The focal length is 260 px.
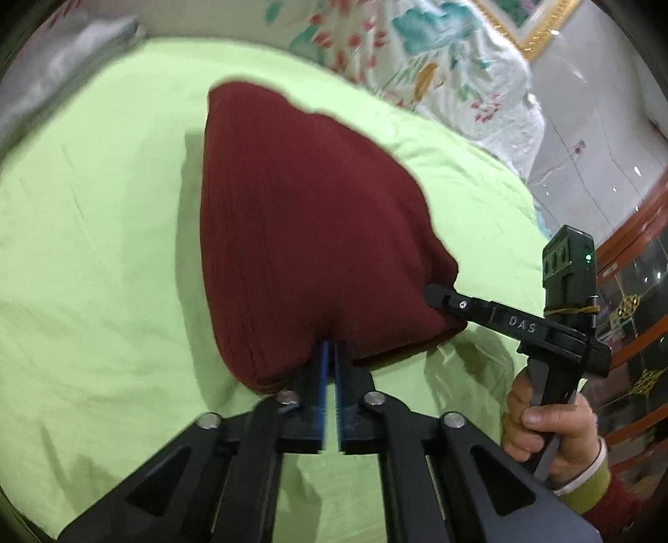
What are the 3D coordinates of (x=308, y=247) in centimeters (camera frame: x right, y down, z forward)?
(-1.1, -1.7, 13.0)

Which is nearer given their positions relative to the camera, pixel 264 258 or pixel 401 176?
pixel 264 258

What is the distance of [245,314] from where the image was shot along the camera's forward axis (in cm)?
11.6

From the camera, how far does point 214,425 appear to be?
6.4cm

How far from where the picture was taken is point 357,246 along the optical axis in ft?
0.474

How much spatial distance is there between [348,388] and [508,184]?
86.2cm

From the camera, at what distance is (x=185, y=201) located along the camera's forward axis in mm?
170

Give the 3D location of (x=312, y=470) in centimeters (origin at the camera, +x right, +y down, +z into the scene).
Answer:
(-1.0, 10.9, 12.0)

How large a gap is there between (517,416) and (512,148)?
0.920 meters

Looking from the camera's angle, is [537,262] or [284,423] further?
[537,262]

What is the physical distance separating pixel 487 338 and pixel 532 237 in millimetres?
509

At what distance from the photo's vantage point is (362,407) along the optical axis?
0.076 metres

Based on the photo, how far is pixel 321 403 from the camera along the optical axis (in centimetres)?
7.8

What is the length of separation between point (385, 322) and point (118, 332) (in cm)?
15.7

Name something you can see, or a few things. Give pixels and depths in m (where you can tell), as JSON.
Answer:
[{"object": "dark wooden cabinet", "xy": [635, 333]}, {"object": "floral quilt", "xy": [438, 62]}, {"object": "dark red knitted garment", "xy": [301, 234], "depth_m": 0.130}, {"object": "light green bed sheet", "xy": [83, 251]}]

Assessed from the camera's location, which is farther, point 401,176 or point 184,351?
point 401,176

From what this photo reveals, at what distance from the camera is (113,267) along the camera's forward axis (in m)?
0.120

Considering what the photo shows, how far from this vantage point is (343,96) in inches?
15.30
